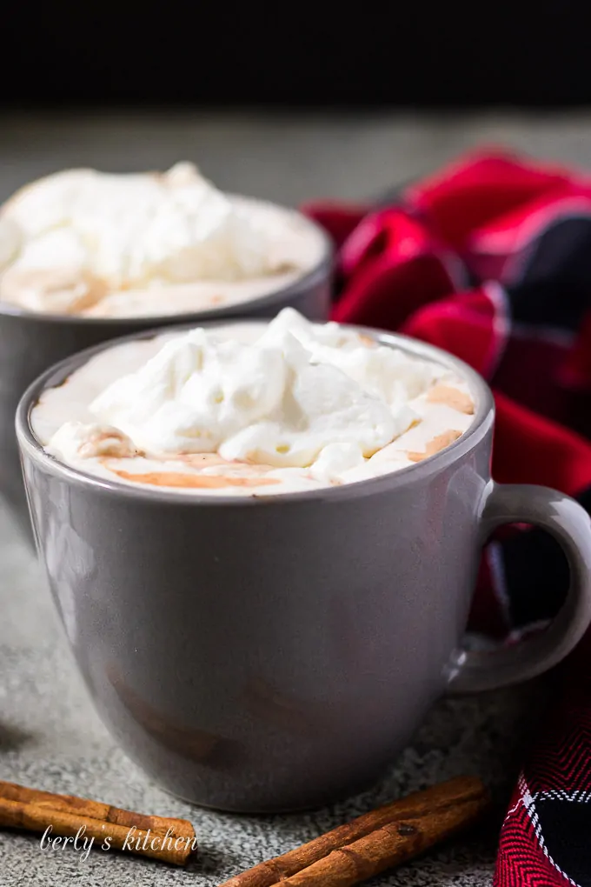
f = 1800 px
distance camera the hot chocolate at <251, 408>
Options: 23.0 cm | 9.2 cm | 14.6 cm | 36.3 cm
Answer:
36.3 cm
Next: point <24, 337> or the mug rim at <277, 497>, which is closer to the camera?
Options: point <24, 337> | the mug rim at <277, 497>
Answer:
the mug rim at <277, 497>
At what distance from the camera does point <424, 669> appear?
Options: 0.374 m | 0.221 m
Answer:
0.374 m
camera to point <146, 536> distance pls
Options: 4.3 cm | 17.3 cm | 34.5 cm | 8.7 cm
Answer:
34.5 cm
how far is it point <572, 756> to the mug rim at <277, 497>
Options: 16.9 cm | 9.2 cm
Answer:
9.2 cm
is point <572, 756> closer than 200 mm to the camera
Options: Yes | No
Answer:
No
